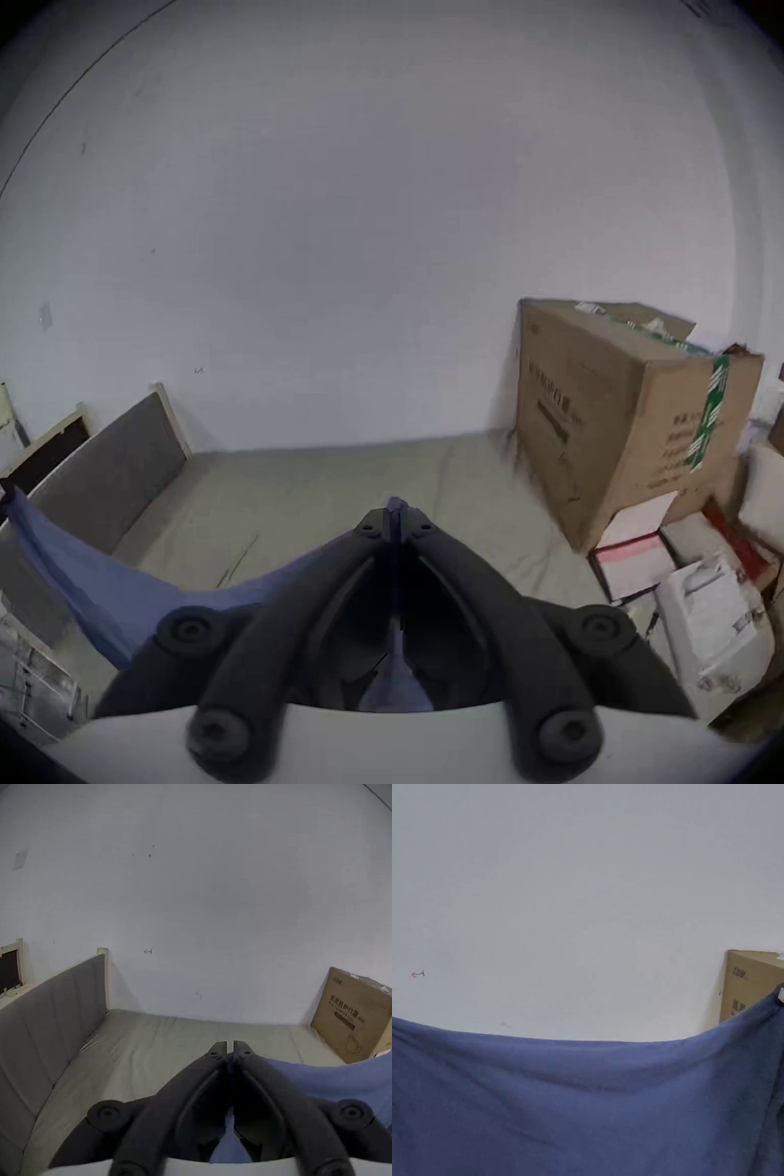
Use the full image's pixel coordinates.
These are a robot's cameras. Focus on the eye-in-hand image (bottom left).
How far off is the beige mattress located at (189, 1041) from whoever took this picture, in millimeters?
895
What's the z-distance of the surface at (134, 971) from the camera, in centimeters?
102.9
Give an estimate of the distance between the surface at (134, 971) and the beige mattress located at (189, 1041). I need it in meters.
0.519
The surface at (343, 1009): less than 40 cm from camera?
no
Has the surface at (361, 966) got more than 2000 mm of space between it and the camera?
no
